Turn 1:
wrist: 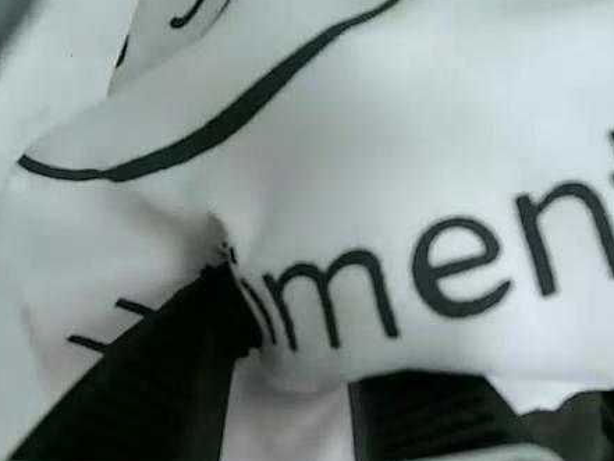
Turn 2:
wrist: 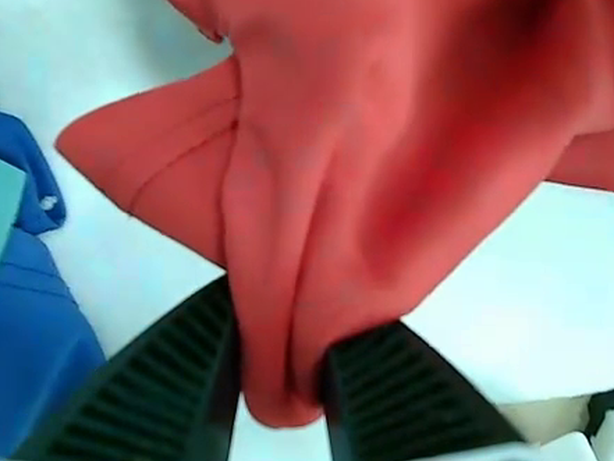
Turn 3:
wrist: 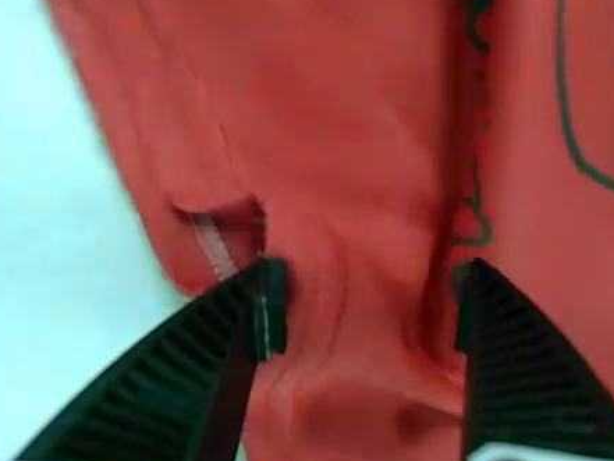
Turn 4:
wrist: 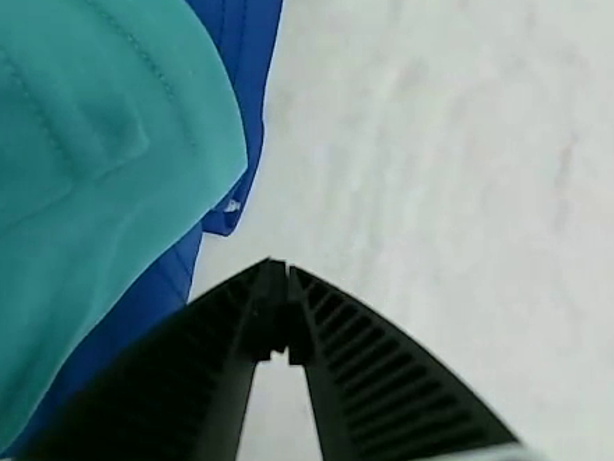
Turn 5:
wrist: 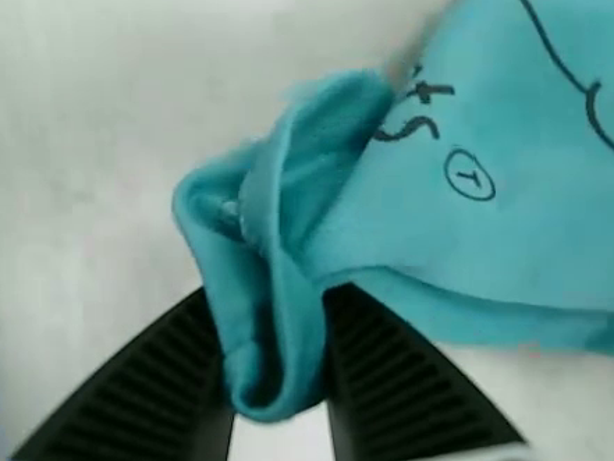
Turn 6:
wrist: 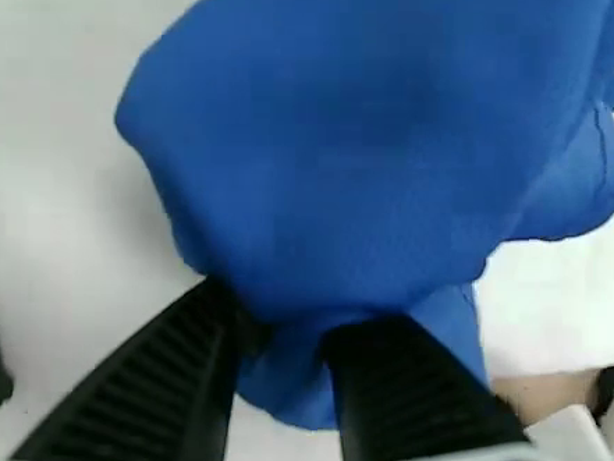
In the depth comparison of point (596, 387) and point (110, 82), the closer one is point (110, 82).
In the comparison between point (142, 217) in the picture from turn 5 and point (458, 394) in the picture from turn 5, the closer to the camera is point (458, 394) in the picture from turn 5.
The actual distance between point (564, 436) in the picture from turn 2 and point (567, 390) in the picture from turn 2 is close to 0.026 m.
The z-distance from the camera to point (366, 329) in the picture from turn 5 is 0.113 m.
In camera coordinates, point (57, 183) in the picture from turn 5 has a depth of 0.198 m.
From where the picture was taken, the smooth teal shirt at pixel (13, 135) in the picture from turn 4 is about 0.113 m away.
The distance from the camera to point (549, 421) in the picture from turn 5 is 0.209 m.
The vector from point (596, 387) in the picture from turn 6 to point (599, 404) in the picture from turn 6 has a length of 0.008 m.
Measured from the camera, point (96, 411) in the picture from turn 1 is 0.097 m away.
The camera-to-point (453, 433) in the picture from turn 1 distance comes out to 0.094 m.
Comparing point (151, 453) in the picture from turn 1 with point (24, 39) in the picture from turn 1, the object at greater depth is point (24, 39) in the picture from turn 1.
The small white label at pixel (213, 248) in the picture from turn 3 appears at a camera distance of 0.159 m.
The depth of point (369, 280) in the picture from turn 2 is 0.117 m.
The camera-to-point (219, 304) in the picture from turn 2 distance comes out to 0.120 m.
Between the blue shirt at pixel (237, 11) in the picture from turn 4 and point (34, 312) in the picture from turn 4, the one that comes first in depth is point (34, 312) in the picture from turn 4.
